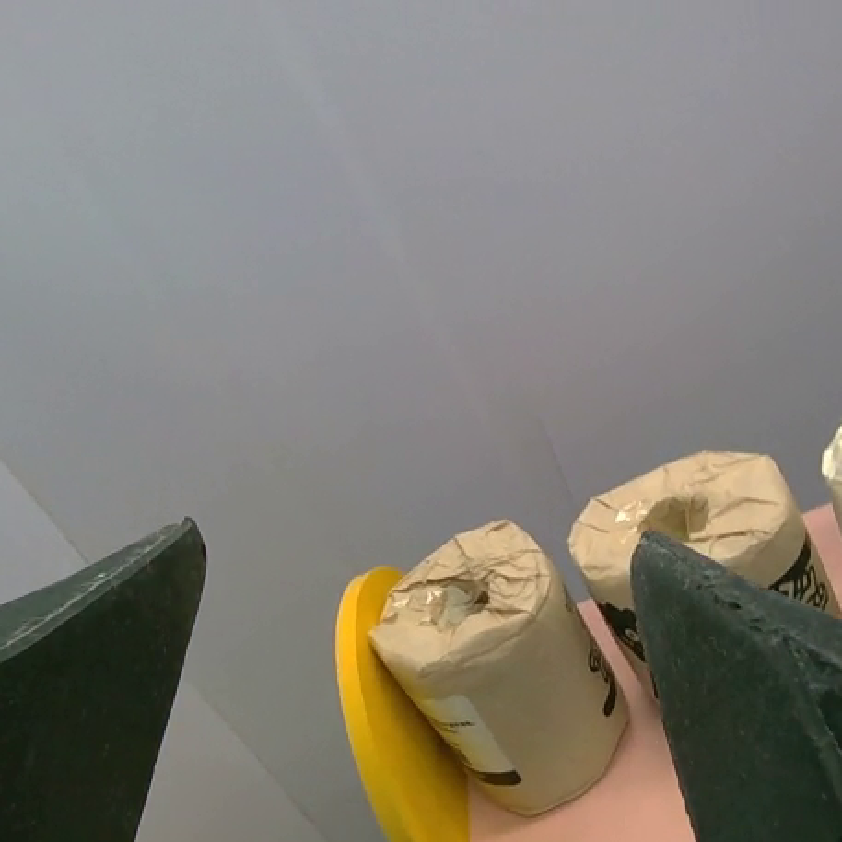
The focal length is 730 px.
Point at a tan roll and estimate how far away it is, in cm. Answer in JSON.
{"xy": [481, 636], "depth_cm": 32.1}
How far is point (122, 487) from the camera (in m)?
0.64
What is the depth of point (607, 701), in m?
0.37
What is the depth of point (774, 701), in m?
0.09
